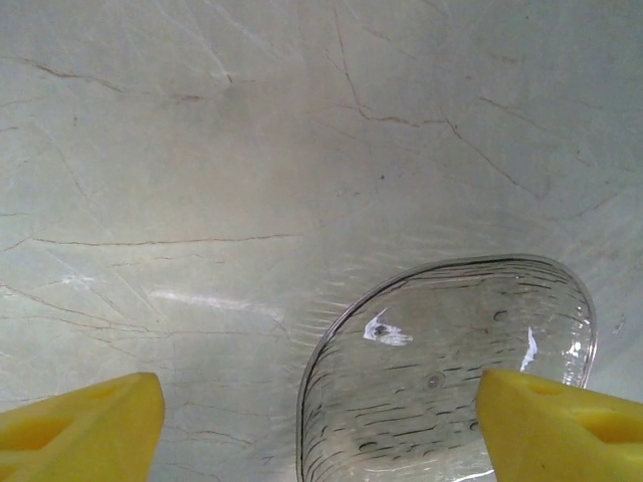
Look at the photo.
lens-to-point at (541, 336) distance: 20.2 centimeters
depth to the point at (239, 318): 15.4 centimeters
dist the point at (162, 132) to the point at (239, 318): 7.4 centimeters
